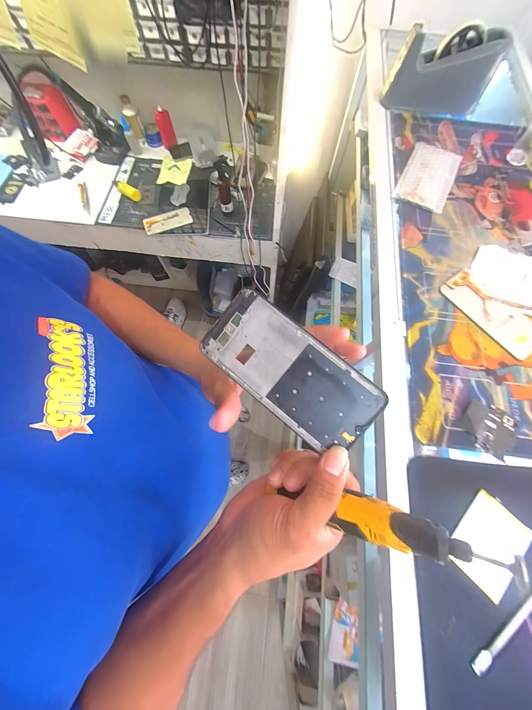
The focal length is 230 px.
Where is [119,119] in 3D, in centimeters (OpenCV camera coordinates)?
(-51.7, -82.8, 81.7)

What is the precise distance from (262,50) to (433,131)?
0.501m

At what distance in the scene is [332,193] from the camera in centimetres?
102.6

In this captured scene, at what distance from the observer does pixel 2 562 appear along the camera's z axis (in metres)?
0.116

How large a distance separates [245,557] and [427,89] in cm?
87.6

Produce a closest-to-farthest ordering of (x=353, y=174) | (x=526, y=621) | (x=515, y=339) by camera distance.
1. (x=526, y=621)
2. (x=515, y=339)
3. (x=353, y=174)

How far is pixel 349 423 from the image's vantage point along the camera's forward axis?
194mm

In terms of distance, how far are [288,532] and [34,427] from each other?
0.579ft

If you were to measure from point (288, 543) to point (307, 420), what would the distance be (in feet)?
0.286

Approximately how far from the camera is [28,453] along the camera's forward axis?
131mm

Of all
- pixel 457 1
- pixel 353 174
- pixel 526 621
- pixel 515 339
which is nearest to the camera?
pixel 526 621

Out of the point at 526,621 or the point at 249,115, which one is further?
the point at 249,115

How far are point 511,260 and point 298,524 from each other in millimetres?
536

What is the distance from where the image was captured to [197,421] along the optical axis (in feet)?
0.984

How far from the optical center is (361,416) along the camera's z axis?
19.2cm

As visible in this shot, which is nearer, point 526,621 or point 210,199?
point 526,621

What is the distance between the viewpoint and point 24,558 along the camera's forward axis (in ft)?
0.400

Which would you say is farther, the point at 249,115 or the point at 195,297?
the point at 195,297

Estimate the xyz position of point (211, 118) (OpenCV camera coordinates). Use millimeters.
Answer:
(-194, -843, 829)

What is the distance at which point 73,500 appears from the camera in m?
0.146

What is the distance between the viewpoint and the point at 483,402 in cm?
32.2

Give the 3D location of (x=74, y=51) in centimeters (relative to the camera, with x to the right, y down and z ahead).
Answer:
(-44.4, -70.3, 53.9)

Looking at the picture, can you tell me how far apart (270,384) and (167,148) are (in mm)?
1146
